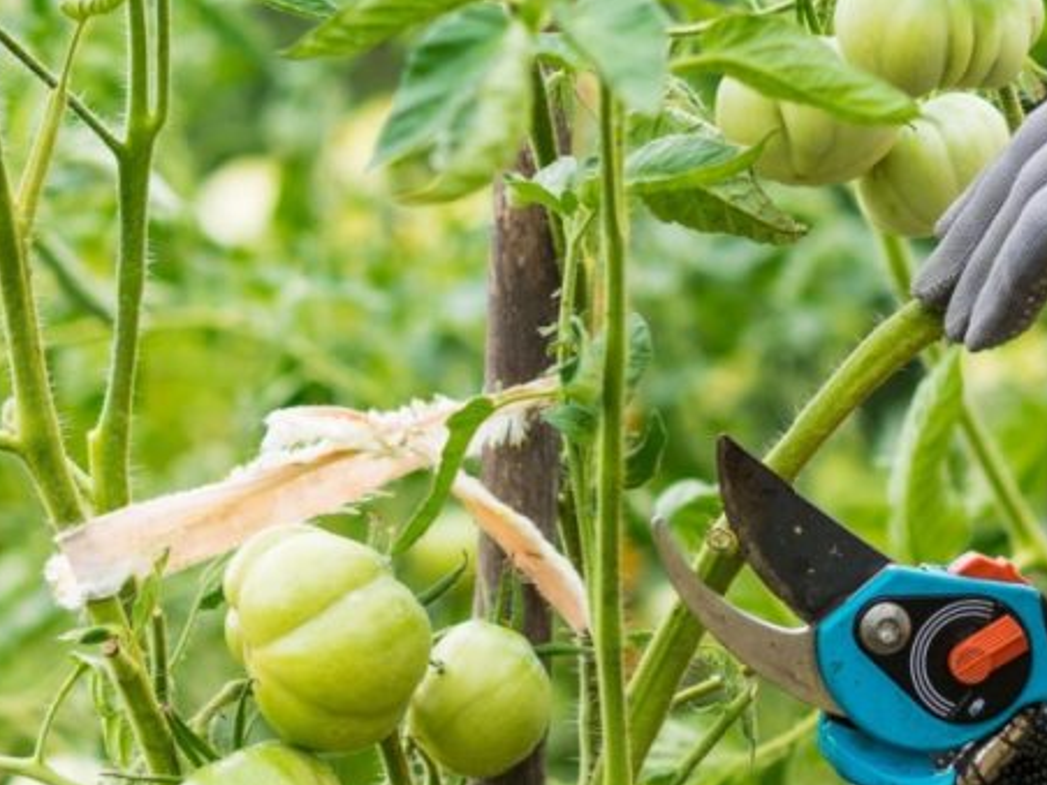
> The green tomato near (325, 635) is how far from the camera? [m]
Maybe 1.068 m.
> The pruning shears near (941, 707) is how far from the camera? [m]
Maybe 1.210 m.
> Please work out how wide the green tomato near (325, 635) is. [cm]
Approximately 6.2 cm.
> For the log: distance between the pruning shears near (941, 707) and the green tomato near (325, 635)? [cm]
I get 22.9 cm.
